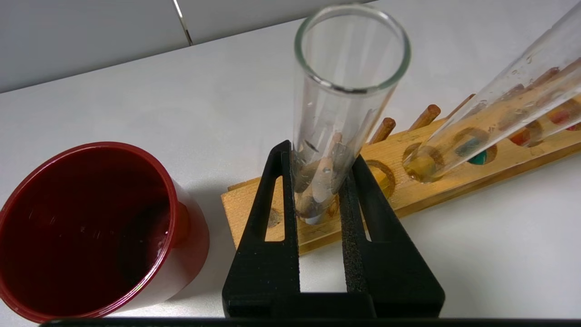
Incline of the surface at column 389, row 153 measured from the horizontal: 6°
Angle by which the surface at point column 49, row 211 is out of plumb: 8°
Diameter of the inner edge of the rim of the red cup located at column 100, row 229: 3.0 inches
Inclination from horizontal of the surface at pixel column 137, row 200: 83°
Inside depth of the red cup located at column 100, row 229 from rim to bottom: 3.4 inches
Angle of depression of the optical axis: 68°
